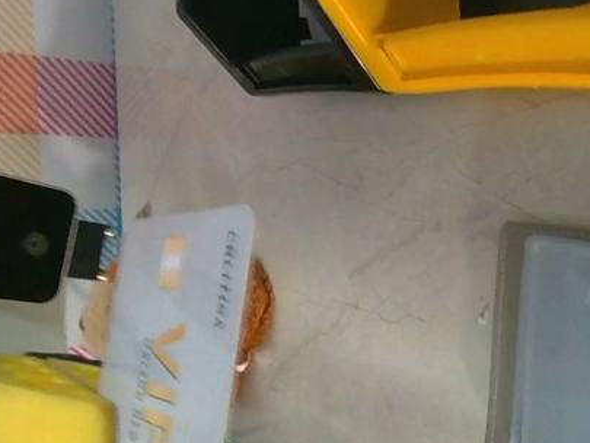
3D dist the surface at (169, 198) to the white credit card at (172, 347): 451mm
the white credit card at (172, 347) camera distance: 111mm
less depth (the surface at (497, 228) vs the surface at (322, 194)): The surface at (497, 228)
closer to camera (the surface at (19, 335) vs the surface at (169, 198)): The surface at (19, 335)
